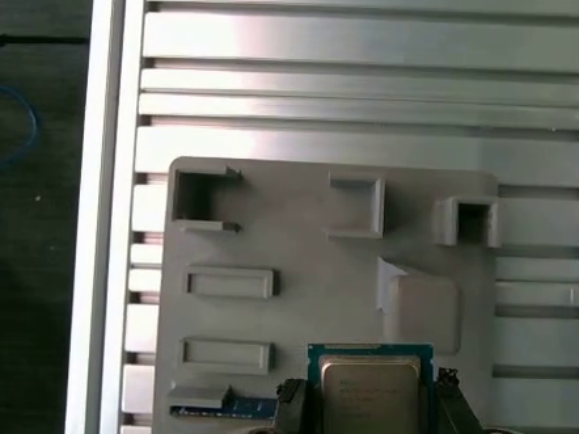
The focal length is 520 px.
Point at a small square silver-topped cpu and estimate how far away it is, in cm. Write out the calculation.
Location: (371, 394)
Edge pixels: (322, 410), (418, 410)
Apparent size = 418 − 322 = 96 px
Physical size ≈ 2.8 cm
Depth = focal length × physical size / apparent size = 520 × 2.8 / 96 = 15.2 cm
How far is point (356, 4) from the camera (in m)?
0.36
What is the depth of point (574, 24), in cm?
35.7
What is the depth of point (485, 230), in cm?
31.7
